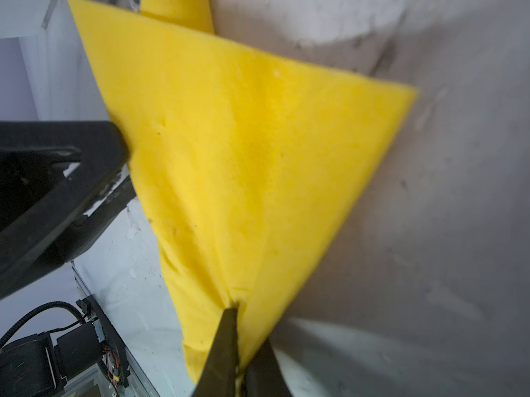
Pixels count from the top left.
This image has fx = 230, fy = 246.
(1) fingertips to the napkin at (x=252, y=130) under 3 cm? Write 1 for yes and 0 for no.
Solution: 0
